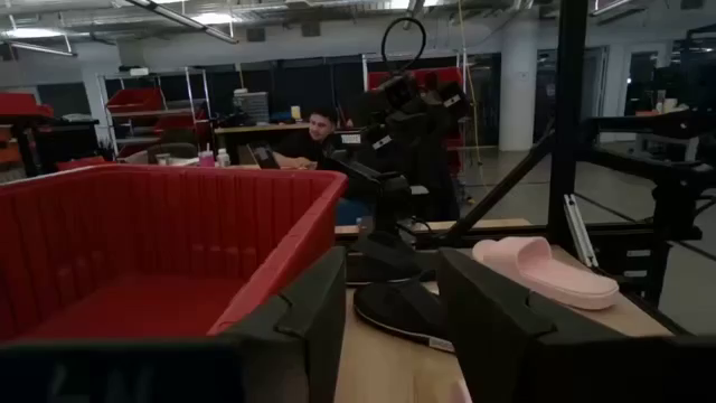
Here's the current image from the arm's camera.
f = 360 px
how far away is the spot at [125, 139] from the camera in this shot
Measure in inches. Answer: 177.5
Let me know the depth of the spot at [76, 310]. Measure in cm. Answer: 53.8
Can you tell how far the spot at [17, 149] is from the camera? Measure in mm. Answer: 2270
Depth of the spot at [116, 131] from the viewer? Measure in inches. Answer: 179.7
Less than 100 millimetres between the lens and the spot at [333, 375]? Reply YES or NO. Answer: YES
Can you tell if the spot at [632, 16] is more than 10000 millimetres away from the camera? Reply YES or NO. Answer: NO
